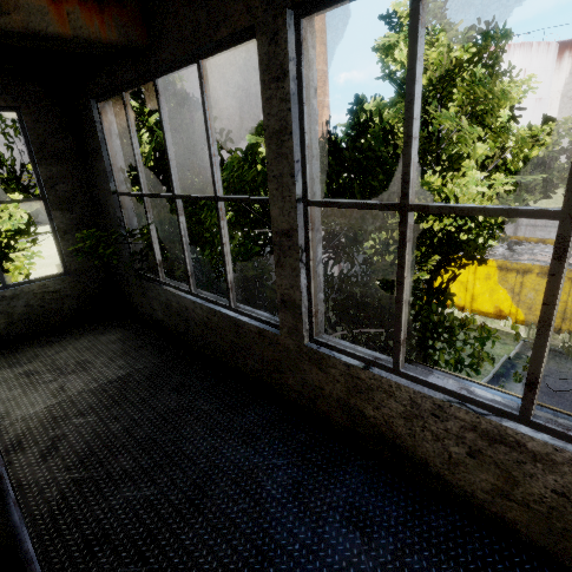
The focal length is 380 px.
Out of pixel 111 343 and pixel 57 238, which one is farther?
pixel 57 238

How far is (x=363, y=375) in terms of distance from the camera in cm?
316

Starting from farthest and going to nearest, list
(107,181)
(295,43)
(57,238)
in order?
(57,238) → (107,181) → (295,43)

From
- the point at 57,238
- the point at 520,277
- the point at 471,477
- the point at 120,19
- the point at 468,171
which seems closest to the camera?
the point at 471,477

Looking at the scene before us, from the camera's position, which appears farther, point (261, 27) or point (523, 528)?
point (261, 27)

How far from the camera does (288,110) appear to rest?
3.02 metres

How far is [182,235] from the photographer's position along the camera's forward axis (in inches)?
195

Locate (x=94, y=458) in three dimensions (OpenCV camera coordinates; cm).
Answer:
(-188, 170, 359)

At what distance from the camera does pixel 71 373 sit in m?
5.24

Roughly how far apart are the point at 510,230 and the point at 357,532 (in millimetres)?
22869

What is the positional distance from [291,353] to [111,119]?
4666 mm

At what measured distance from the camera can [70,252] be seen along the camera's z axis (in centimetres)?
669

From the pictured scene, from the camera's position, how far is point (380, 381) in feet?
9.98

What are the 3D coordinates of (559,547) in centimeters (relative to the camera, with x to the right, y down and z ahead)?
(176, 169, 229)

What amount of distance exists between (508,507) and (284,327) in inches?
90.6

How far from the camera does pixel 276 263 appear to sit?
361cm

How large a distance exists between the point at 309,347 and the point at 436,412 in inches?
50.6

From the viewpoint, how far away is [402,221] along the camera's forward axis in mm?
2623

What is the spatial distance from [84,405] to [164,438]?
1.36 metres

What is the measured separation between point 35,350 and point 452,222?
25.5ft

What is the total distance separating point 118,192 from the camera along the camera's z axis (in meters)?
6.07

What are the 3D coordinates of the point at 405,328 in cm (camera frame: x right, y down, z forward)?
(92, 34, 288)
